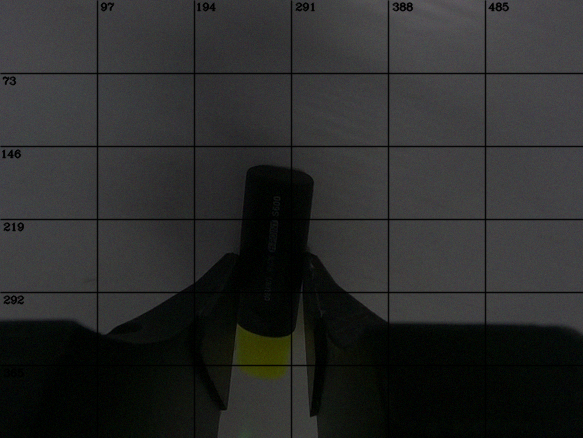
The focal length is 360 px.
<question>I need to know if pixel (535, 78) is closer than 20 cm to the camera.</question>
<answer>Yes.</answer>
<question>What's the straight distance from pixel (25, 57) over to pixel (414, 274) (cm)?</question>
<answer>Pixel (414, 274) lies at a distance from pixel (25, 57) of about 16.6 cm.</answer>
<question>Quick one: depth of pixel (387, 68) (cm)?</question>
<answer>As far as I can tell, pixel (387, 68) is 11.3 cm from the camera.</answer>
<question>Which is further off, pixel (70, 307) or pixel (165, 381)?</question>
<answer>Measured from the camera, the farther of pixel (70, 307) and pixel (165, 381) is pixel (70, 307).</answer>
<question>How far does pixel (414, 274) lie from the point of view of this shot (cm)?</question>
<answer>Pixel (414, 274) is at a depth of 15.7 cm.</answer>
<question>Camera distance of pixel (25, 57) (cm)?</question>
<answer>Pixel (25, 57) has a depth from the camera of 11.4 cm.</answer>
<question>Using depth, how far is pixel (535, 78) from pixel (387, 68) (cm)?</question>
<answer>The distance from pixel (535, 78) to pixel (387, 68) is 4.8 cm.</answer>
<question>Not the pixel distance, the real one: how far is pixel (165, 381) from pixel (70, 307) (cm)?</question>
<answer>Taking depth into account, pixel (165, 381) and pixel (70, 307) are 15.0 cm apart.</answer>
